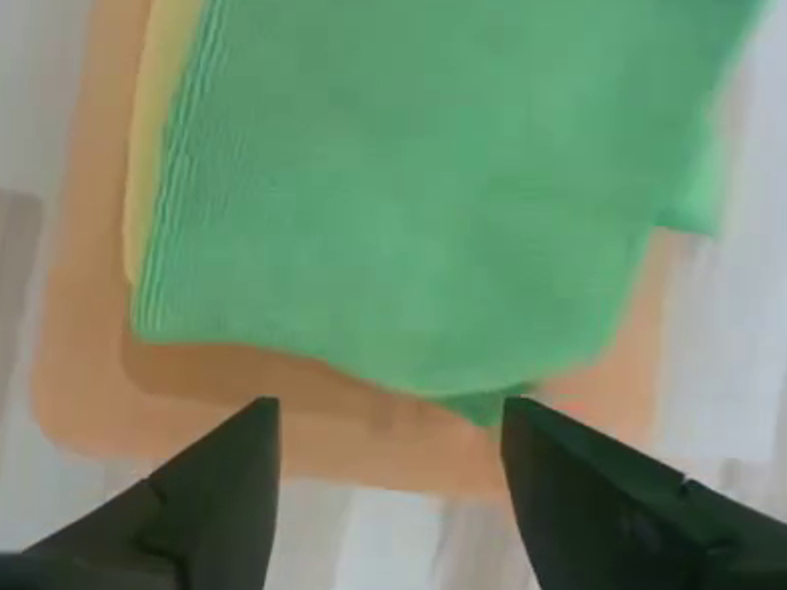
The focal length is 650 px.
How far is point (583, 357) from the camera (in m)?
0.200
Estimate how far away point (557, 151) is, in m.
0.186
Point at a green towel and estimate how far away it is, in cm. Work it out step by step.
Location: (437, 135)
Endpoints: (181, 86), (686, 187)
Size in the image = sqrt((686 - 181)^2 + (187 - 86)^2) = 515 px
Physical size: about 14.4 cm
Distance from the camera = focal length * physical size / size in the image = 650 * 14.4 / 515 = 18.2 cm
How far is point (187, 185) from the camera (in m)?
0.178
